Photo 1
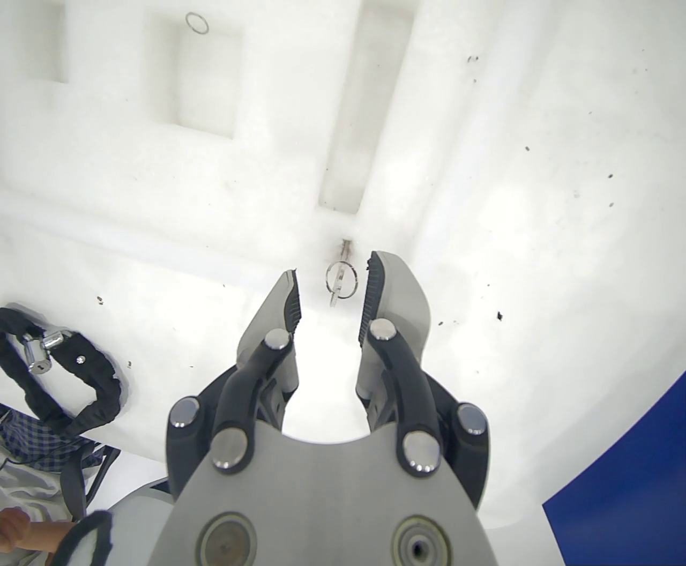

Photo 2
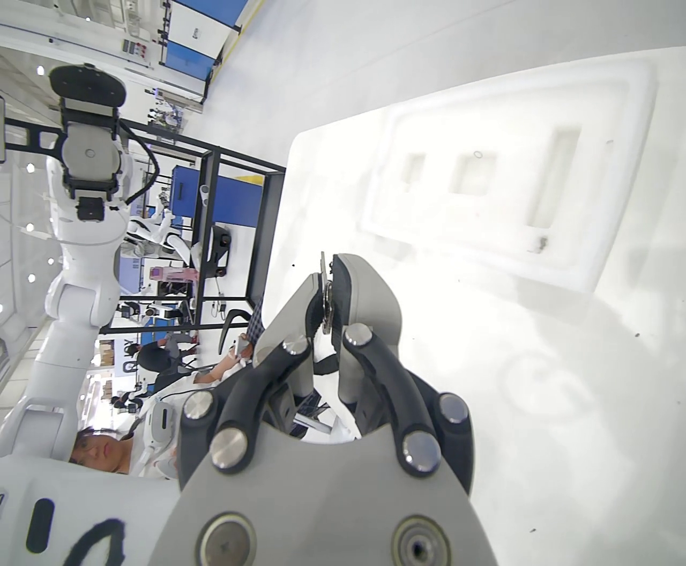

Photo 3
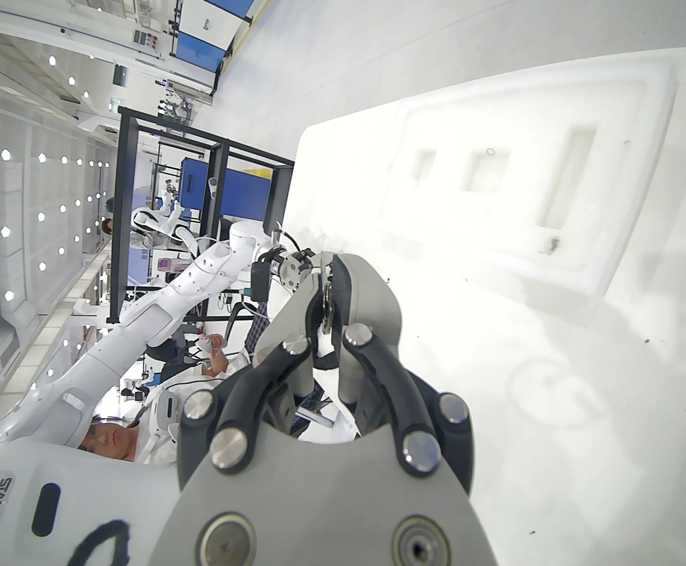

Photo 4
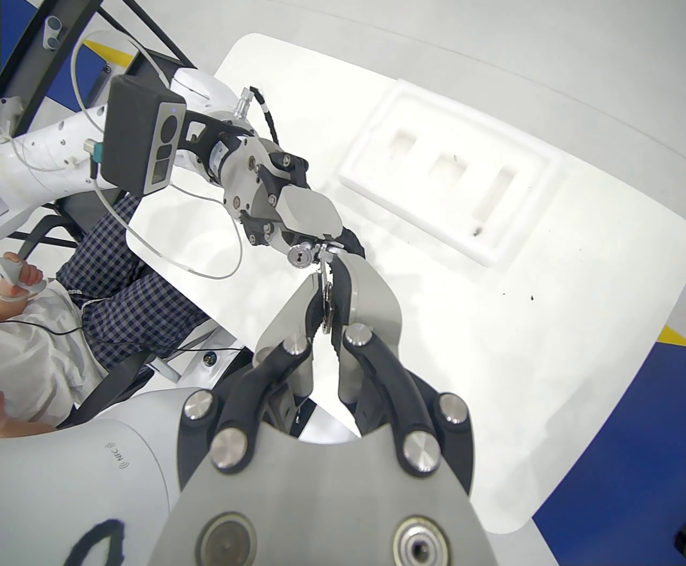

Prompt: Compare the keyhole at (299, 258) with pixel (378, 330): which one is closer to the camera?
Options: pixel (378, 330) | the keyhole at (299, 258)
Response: pixel (378, 330)

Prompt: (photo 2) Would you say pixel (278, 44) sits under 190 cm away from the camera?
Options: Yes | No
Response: No

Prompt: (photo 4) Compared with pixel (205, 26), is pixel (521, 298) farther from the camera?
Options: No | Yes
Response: No

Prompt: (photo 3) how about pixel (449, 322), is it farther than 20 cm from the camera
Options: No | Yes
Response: Yes

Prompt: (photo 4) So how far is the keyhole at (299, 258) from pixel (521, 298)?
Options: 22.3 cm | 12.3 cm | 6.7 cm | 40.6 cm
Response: 40.6 cm

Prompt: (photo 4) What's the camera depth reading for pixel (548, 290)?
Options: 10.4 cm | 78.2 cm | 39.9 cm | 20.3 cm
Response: 39.9 cm

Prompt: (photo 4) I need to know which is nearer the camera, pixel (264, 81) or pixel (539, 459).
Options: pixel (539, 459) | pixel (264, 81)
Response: pixel (539, 459)

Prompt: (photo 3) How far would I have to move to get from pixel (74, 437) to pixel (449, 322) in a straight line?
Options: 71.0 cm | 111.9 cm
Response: 71.0 cm

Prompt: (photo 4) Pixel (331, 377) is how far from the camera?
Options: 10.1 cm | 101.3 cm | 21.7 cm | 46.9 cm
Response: 46.9 cm

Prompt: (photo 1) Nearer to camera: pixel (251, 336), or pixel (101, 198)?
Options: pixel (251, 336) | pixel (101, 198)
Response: pixel (251, 336)

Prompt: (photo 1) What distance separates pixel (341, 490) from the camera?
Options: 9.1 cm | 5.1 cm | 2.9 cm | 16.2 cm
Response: 5.1 cm

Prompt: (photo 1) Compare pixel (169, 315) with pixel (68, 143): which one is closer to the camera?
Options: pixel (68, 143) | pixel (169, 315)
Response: pixel (68, 143)

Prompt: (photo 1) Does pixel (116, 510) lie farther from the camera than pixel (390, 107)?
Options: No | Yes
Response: Yes

